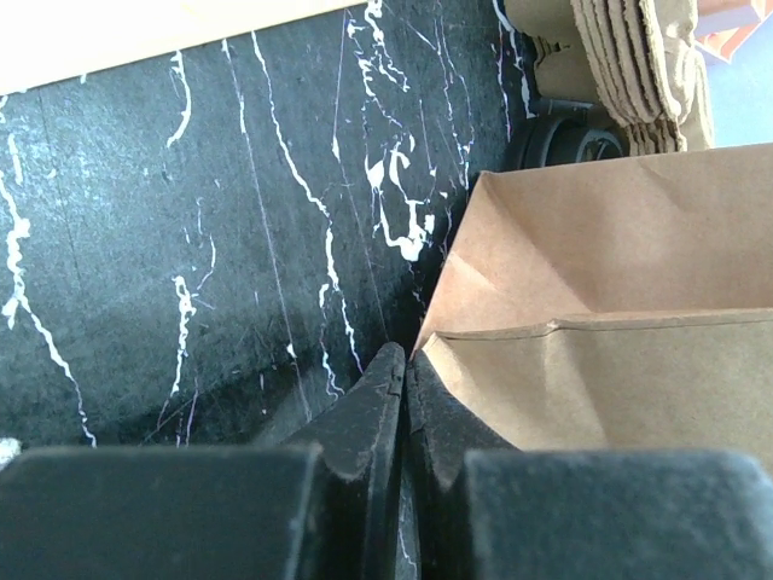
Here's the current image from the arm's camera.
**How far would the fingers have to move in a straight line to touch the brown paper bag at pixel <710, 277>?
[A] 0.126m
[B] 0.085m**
[A]

